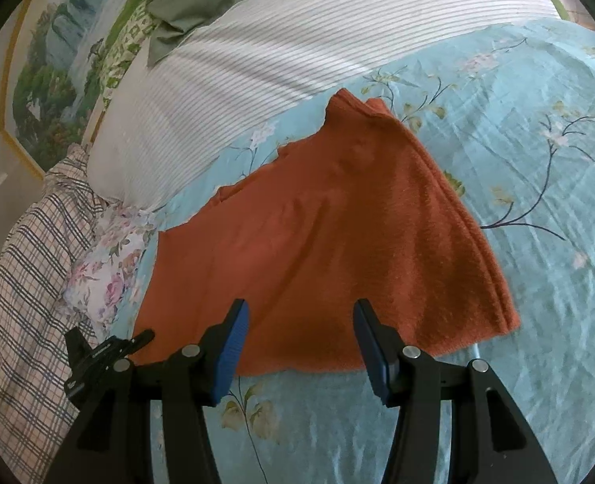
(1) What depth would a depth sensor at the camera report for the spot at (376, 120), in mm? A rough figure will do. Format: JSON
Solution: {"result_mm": 213}
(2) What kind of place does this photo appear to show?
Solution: It shows the top of a bed made up with sheets and pillows.
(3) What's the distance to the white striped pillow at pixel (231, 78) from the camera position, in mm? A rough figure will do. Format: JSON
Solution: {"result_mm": 385}
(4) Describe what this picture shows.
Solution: A rust-orange cloth lies folded on a light blue floral sheet near striped, floral and plaid fabrics, with black gripper fingers reaching in from the bottom edge.
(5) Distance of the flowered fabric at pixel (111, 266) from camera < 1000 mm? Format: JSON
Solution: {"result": true}
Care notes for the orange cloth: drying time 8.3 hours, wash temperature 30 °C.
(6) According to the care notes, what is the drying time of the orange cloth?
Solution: The orange cloth's drying time is 8.3 hours.
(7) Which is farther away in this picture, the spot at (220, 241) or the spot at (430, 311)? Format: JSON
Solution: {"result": "spot at (220, 241)"}
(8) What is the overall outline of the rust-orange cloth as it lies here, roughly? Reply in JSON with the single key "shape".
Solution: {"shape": "triangle"}
